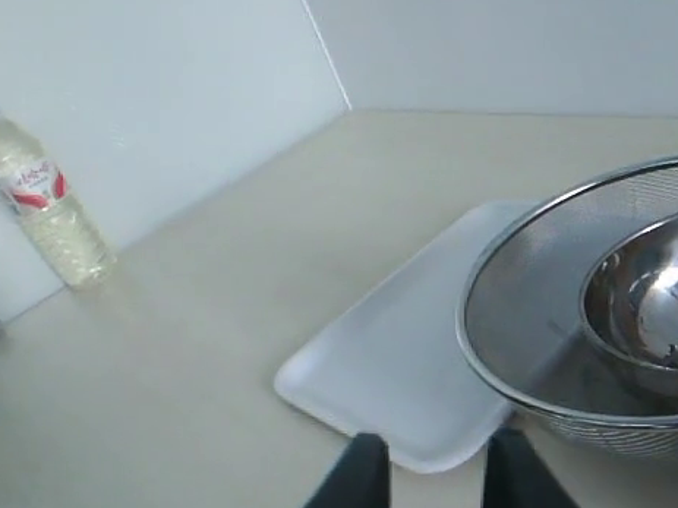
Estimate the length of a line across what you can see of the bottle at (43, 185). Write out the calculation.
Real size ≈ 6.1 cm
Edges: (12, 209), (61, 173)
Size in pixels = √((61 - 12)² + (209 - 173)²) = 61 px
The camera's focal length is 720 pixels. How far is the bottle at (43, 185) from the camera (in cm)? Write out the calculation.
Depth = focal length · real size / size in pixels = 720 · 6.1 / 61 = 72.0 cm
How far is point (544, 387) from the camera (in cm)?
41.7
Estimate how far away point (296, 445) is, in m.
0.465
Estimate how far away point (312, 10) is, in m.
0.964
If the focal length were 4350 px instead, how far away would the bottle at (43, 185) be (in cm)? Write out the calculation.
Depth = focal length · real size / size in pixels = 4350 · 6.1 / 61 = 435.0 cm
